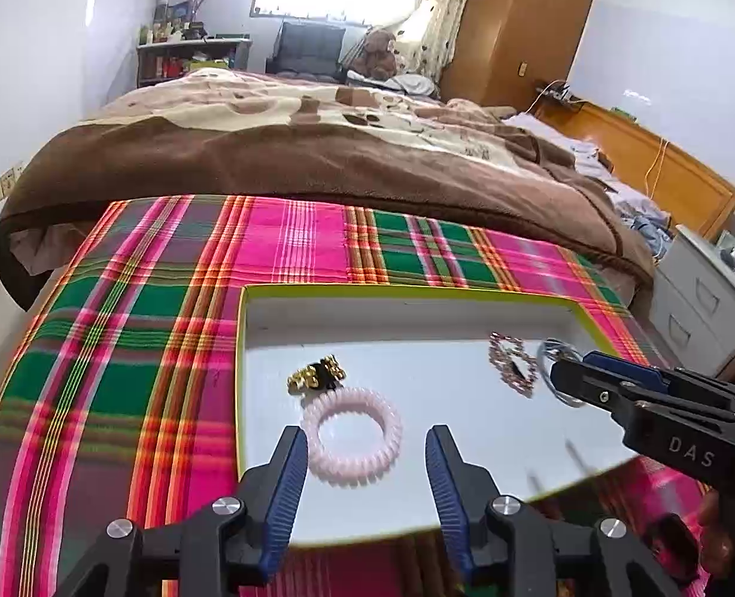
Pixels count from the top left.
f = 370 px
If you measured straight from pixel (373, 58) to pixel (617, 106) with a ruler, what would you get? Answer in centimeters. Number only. 167.2
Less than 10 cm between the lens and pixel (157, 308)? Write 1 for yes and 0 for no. 0
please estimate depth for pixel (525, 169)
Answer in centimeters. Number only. 111.0
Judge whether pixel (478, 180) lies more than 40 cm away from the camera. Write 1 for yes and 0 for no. 1
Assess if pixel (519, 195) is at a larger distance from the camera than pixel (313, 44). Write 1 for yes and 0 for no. 0
